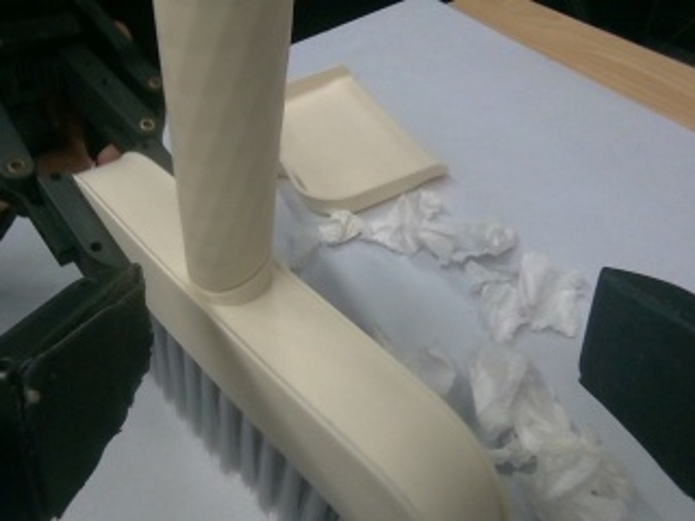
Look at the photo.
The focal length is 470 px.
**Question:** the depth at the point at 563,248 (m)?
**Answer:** around 0.288 meters

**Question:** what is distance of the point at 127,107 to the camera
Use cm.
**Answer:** around 16.0 centimeters

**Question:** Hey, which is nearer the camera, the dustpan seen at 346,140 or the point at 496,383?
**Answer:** the point at 496,383

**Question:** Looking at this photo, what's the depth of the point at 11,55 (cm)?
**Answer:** around 15.1 centimeters

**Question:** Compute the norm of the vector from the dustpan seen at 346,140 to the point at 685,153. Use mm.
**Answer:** around 233 millimeters

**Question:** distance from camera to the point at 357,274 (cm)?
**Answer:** around 29.5 centimeters

